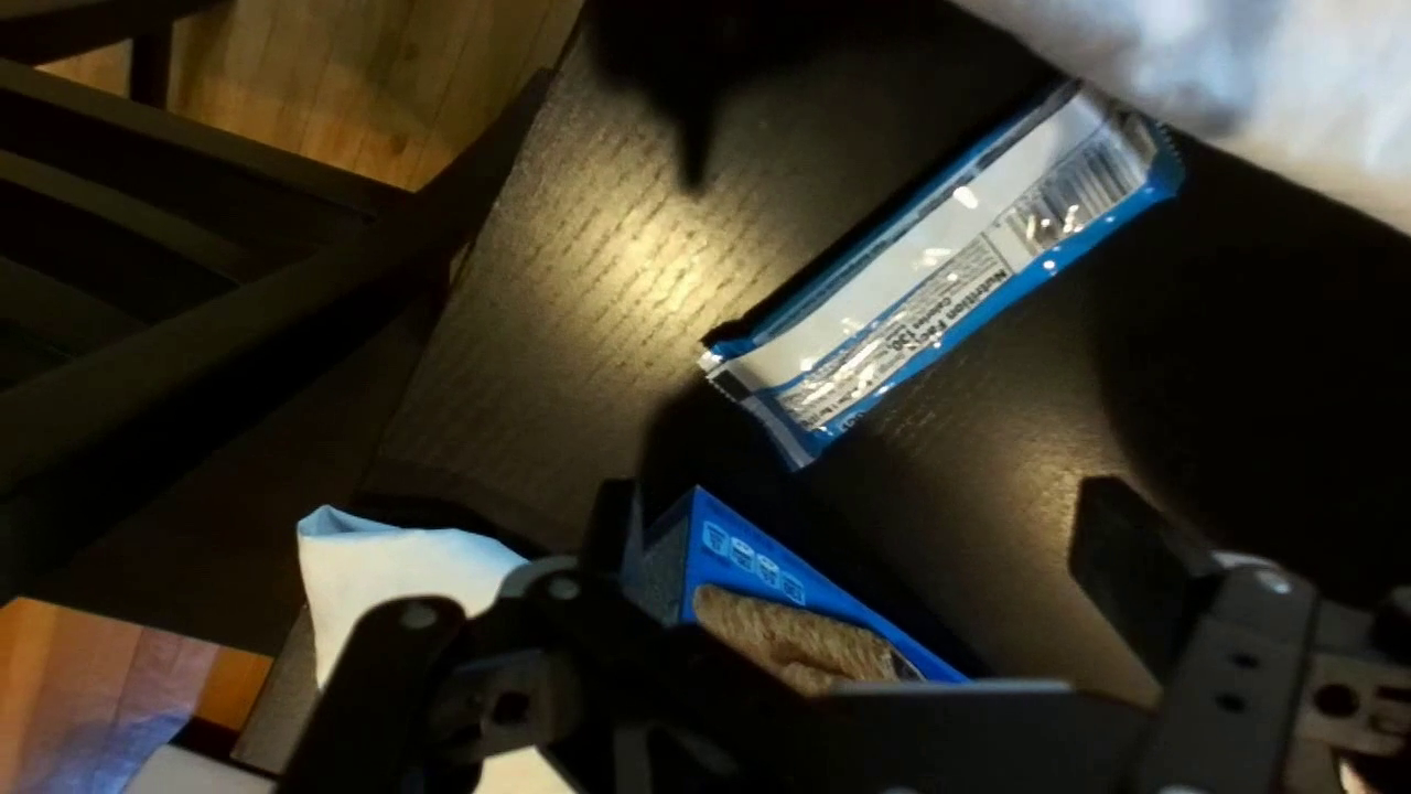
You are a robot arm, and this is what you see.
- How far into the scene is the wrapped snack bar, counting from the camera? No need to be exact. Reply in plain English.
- That's 234 mm.
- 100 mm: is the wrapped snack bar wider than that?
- No
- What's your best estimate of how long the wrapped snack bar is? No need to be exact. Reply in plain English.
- My estimate is 138 mm.
